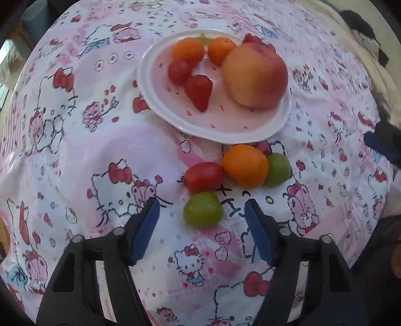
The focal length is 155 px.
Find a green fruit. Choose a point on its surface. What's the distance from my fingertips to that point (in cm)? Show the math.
Where the fingertips would meet: pixel (200, 201), depth ~ 13.1 cm
Green fruit: pixel (203, 210), depth ~ 11.7 cm
Ahead = object depth - fingertip depth = 11.7 - 13.1 = -1.4 cm
Right of the fingertips ~ 0.2 cm
Down from the fingertips ~ 0.4 cm
Distance = sqrt(ahead**2 + right**2 + down**2) = sqrt((-1.4)**2 + 0.2**2 + 0.4**2) = 1.5 cm
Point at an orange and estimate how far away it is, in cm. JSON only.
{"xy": [244, 165], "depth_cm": 12.6}
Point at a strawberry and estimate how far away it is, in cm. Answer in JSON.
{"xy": [199, 91], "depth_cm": 15.8}
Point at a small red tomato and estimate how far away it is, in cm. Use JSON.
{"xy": [179, 71], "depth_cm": 15.4}
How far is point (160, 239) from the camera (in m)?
0.119
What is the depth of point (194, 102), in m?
0.166
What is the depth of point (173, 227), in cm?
12.7
